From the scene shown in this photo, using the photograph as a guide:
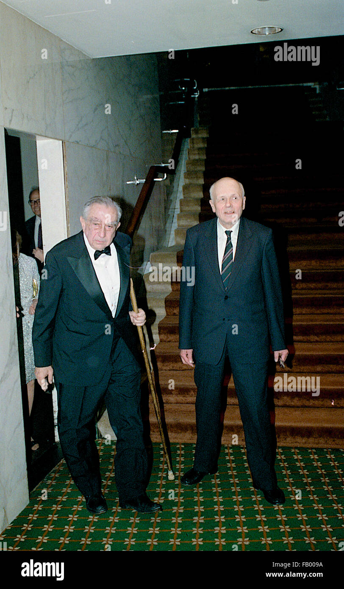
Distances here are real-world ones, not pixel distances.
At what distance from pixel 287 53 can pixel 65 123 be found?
7.42m

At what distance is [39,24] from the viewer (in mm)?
3246

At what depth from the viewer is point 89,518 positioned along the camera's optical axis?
302 centimetres

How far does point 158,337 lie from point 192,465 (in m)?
1.56

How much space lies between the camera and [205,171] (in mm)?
7355

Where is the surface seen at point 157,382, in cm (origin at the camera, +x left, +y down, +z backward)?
(12, 75, -445)

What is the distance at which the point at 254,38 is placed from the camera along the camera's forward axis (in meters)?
3.62

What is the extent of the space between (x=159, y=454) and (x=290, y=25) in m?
3.07

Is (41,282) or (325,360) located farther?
(325,360)

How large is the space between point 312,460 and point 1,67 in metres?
3.17

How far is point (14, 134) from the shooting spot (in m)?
3.13

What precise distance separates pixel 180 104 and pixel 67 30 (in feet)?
14.8

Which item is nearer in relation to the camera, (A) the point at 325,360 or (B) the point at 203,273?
(B) the point at 203,273

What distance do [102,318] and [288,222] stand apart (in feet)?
12.9

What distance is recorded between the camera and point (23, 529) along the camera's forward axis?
2.92 m

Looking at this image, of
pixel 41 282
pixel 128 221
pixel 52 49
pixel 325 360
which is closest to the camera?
pixel 41 282

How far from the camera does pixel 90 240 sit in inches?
110

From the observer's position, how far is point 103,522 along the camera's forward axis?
9.73 ft

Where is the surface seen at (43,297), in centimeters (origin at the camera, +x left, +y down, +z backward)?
(69, 1, -280)

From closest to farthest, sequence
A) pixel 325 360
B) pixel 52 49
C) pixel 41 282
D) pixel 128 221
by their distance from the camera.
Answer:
pixel 41 282
pixel 52 49
pixel 325 360
pixel 128 221

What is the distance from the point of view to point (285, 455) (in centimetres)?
374

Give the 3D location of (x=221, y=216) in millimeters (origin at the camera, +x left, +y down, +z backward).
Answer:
(-280, -437, -2924)

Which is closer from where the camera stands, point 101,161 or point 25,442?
point 25,442
